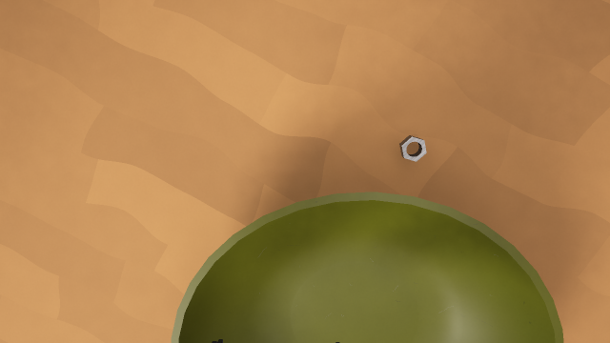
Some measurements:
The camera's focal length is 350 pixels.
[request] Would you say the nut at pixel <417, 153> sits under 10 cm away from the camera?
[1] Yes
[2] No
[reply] 2
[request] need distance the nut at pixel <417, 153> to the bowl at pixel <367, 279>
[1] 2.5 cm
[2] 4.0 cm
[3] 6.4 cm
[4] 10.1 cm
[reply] 3
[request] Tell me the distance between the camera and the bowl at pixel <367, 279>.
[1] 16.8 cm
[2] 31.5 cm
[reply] 1
